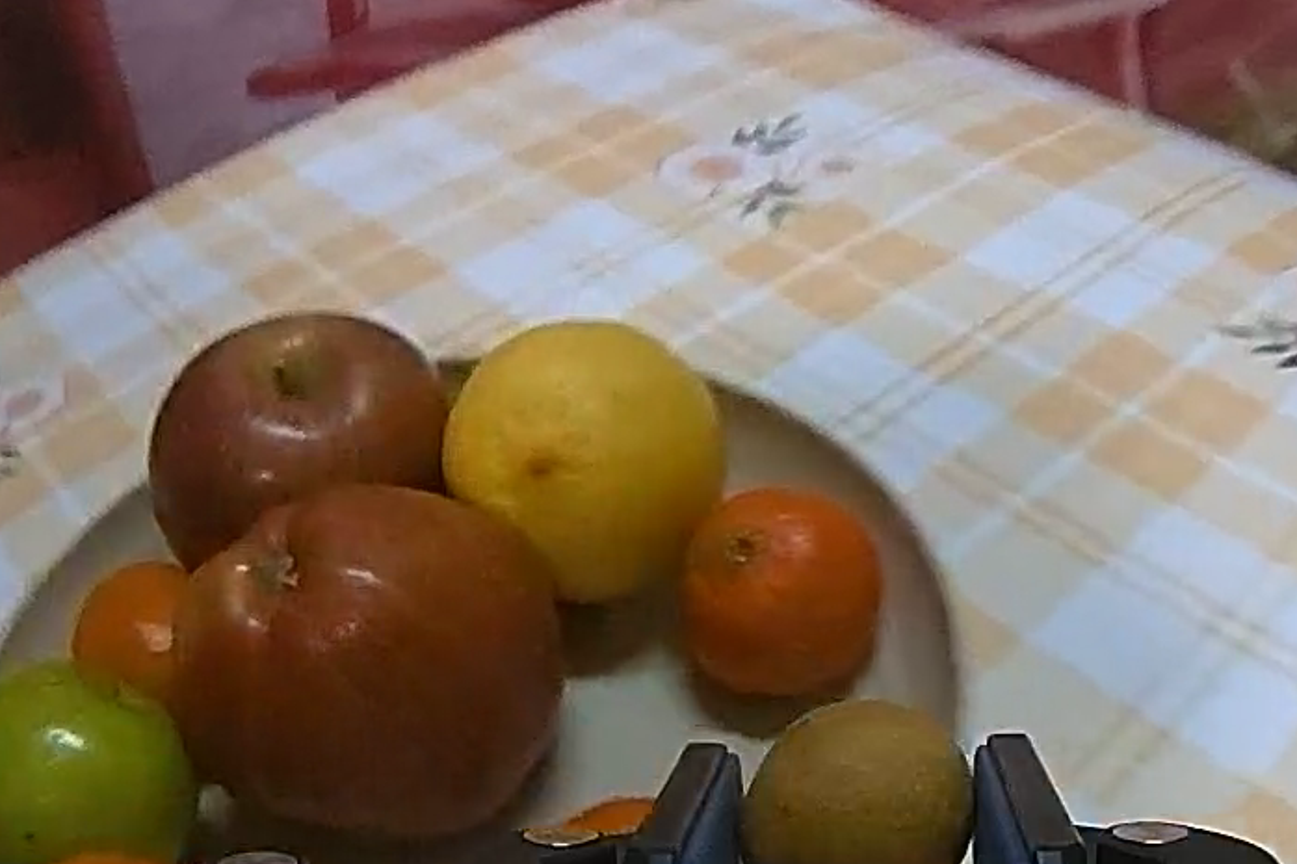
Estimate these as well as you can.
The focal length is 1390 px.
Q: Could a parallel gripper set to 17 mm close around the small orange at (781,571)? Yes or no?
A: no
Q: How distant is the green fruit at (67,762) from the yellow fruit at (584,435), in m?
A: approximately 0.111 m
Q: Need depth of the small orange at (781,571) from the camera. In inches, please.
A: approximately 10.0 in
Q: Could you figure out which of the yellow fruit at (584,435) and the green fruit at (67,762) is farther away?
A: the yellow fruit
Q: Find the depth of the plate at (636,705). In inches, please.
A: approximately 10.5 in
